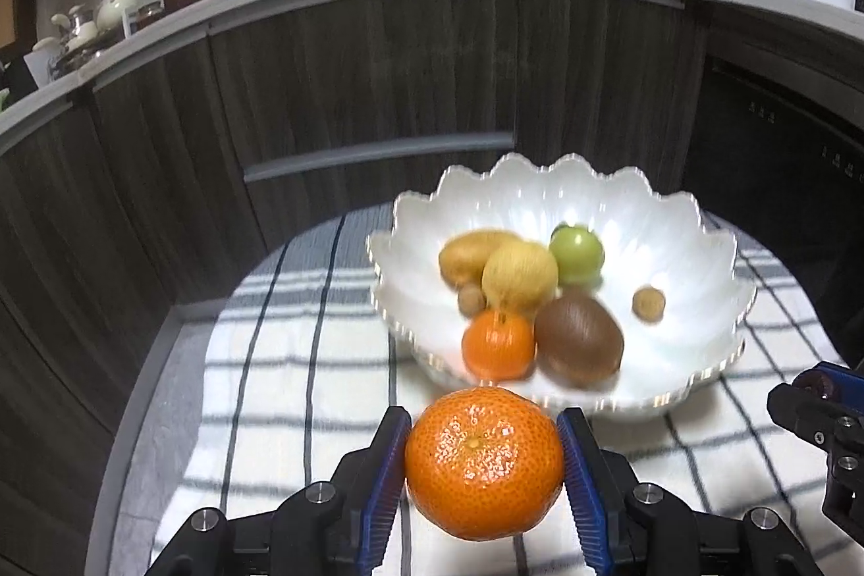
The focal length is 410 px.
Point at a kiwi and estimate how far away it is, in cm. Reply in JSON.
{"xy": [577, 334], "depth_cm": 23.9}
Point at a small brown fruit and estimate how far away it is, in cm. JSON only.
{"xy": [647, 302], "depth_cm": 29.5}
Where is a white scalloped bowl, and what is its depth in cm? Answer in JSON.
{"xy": [654, 236], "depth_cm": 34.5}
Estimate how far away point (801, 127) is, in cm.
43.8
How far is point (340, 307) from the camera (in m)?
0.332
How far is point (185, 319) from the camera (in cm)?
96.7
